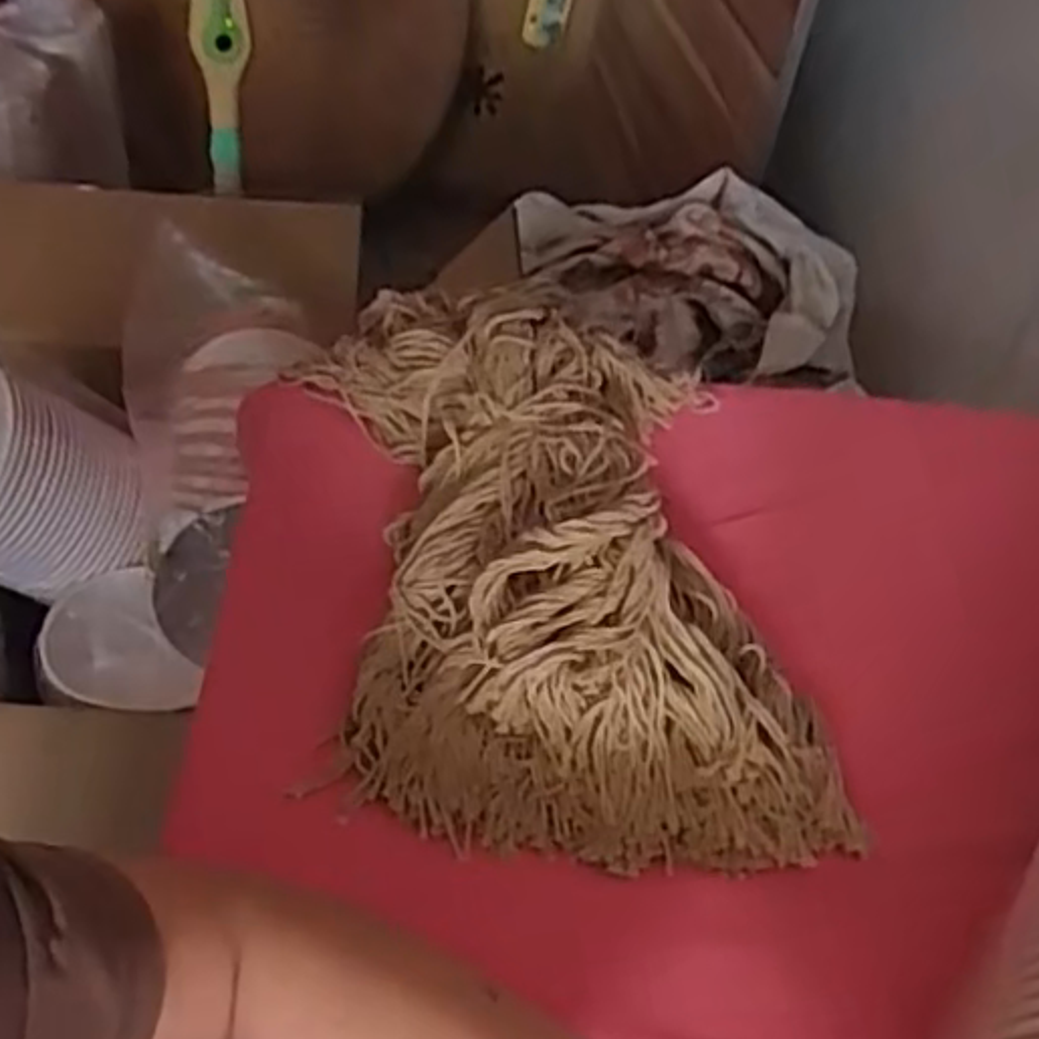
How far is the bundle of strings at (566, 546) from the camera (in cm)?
54.3
